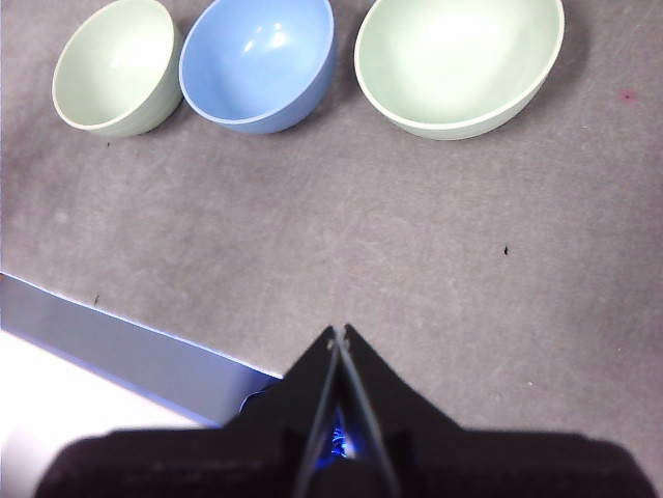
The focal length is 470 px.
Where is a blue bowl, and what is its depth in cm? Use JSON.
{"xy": [259, 57], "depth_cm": 43.0}
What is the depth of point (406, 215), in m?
0.35
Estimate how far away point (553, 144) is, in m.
0.33
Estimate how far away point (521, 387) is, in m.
0.29
